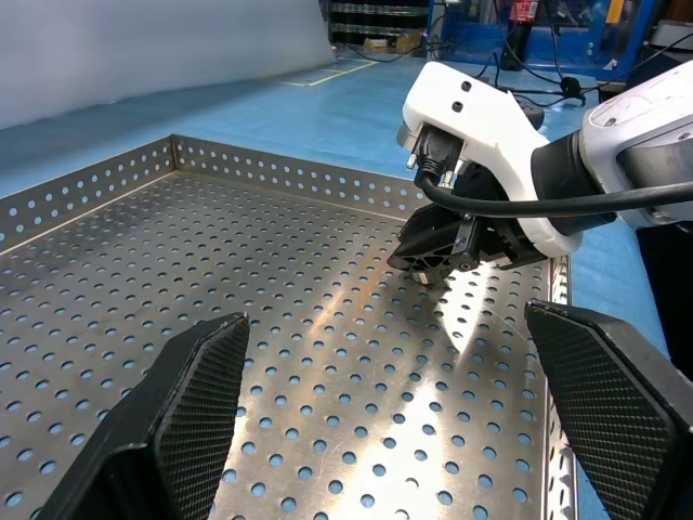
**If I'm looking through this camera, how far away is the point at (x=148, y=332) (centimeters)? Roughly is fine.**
25 centimeters

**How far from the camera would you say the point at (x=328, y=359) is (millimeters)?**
239 millimeters

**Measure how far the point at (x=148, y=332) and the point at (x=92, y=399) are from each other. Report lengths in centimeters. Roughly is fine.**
5 centimeters

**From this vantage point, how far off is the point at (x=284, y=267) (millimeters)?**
312 millimeters

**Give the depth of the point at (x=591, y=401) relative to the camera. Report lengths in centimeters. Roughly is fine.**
8 centimeters

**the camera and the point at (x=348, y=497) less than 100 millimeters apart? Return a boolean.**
False

